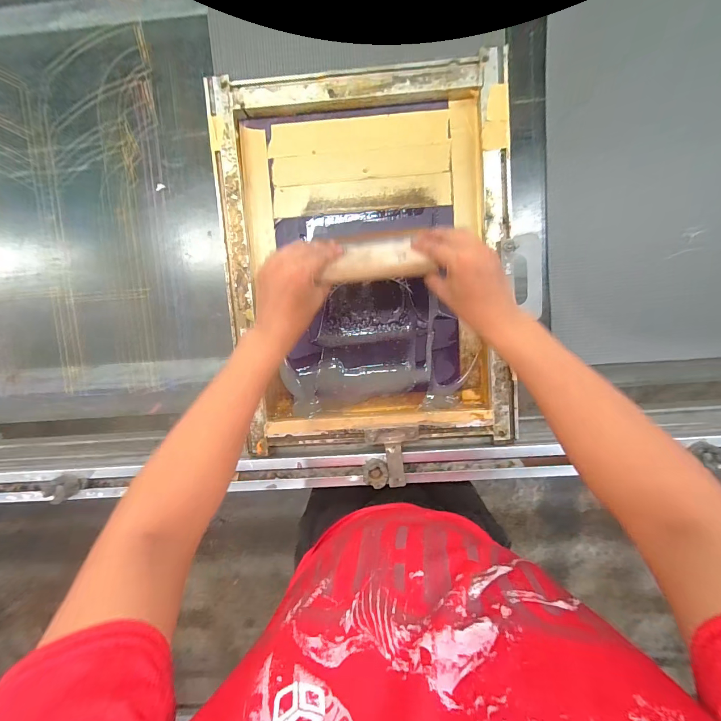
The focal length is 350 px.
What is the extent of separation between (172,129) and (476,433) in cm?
64.6

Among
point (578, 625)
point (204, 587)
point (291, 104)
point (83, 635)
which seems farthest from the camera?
point (204, 587)

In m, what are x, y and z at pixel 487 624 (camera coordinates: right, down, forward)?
(0.092, 0.190, 0.251)

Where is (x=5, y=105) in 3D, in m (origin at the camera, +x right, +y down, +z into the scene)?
(-0.525, -0.376, 0.516)

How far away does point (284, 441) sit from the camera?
550 millimetres

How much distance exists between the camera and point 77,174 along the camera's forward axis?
52.8 cm

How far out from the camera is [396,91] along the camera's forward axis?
0.478m

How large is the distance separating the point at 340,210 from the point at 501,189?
0.229 meters

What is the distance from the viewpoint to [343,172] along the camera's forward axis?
0.518 m

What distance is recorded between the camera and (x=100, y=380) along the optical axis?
0.574m

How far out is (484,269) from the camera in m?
0.372

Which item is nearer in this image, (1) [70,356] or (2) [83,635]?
(2) [83,635]

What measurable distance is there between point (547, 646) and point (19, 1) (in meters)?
0.981

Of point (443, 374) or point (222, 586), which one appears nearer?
point (443, 374)

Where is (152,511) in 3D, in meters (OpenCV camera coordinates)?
(-0.169, 0.123, 0.285)

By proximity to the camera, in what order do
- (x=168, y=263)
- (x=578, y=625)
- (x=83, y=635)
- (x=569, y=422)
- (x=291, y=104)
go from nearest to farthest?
(x=83, y=635) → (x=578, y=625) → (x=569, y=422) → (x=291, y=104) → (x=168, y=263)

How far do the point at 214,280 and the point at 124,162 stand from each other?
0.706ft

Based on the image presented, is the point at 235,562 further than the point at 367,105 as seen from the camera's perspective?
Yes

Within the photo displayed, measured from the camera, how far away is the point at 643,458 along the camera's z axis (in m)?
0.277

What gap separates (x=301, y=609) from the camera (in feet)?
0.892

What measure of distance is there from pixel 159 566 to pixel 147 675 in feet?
0.252

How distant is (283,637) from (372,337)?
38.4 cm

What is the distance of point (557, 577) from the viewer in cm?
133.4
